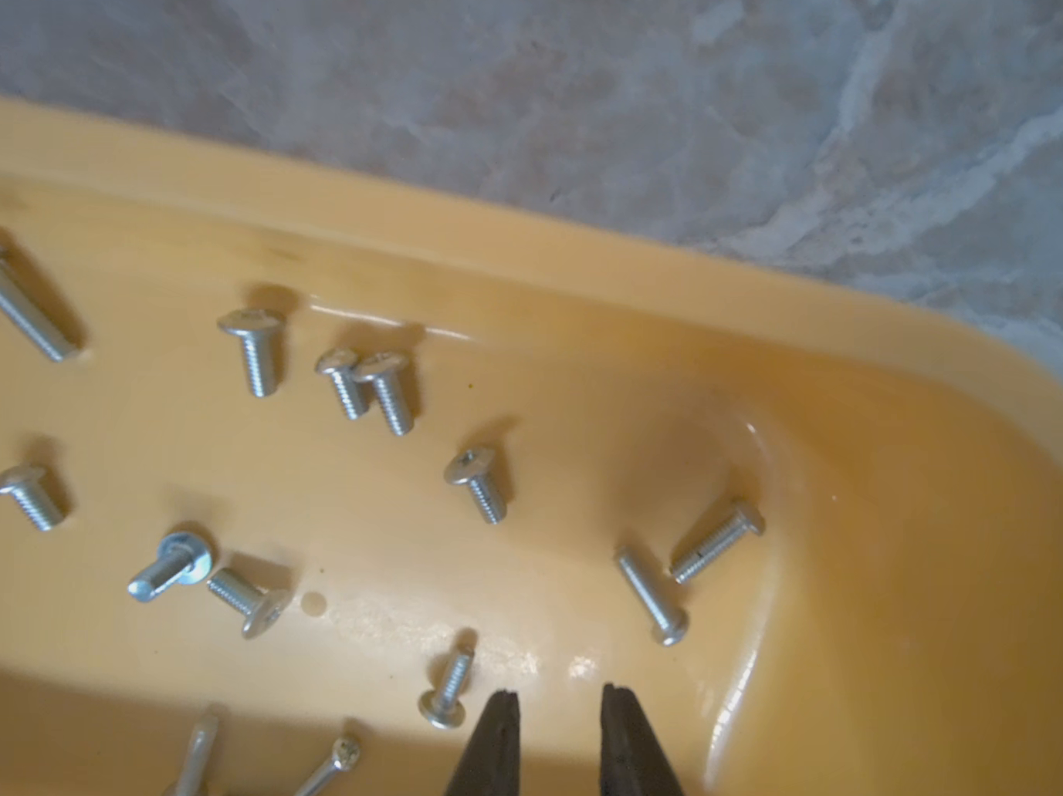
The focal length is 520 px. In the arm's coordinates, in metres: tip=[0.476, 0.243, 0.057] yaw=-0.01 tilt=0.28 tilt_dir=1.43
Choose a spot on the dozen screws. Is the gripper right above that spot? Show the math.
Dozen screws: at (255, 361)
Spot straight below the gripper: (558, 611)
Gap right in the picture ≈ -0.064 m
Gap up in the picture ≈ 0.057 m
Picture right, in the arm's axes = (cos(yaw), sin(yaw)) = (cos(-0.01), sin(-0.01)) = (1.000, -0.010)
Picture up, in the arm's axes = (-sin(yaw), cos(yaw)) = (0.010, 1.000)
Move = gap right × picture right + gap up × picture up = -0.064 × (1.000, -0.010) + 0.057 × (0.010, 1.000) = (-0.063, 0.058) m
New position = tip + move = (0.476, 0.243) + (-0.063, 0.058) = (0.413, 0.301) m
Length of the move = √((-0.063)² + 0.058²) = 0.086 m
Lined up (within 0.02 m)? 0.086 ≥ 0.02, so no
